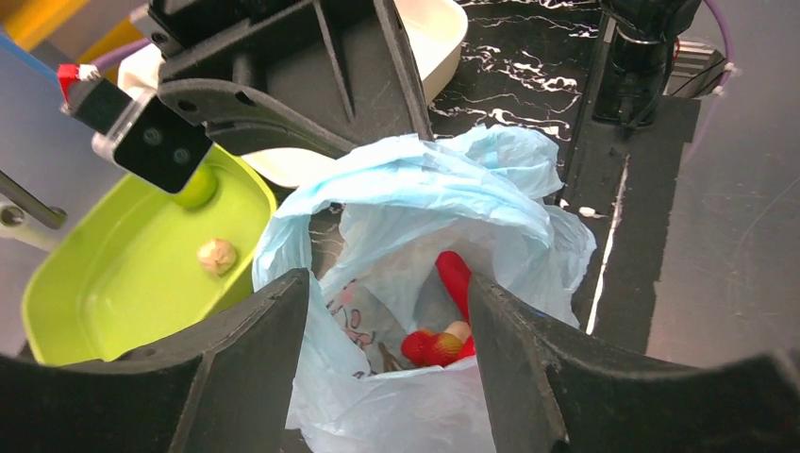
> Is the pointing axis of your fingers within 3.1 cm of the bag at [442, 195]? Return a boolean.
False
